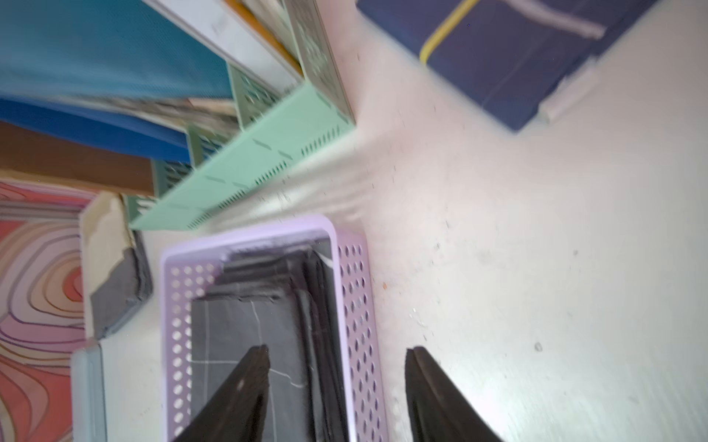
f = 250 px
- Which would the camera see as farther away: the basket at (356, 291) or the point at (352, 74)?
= point at (352, 74)
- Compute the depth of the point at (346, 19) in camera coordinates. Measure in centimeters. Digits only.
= 31.9
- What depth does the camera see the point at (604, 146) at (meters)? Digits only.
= 0.192
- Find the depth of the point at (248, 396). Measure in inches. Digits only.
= 2.9
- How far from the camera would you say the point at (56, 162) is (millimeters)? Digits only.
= 255
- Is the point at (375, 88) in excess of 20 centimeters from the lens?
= Yes
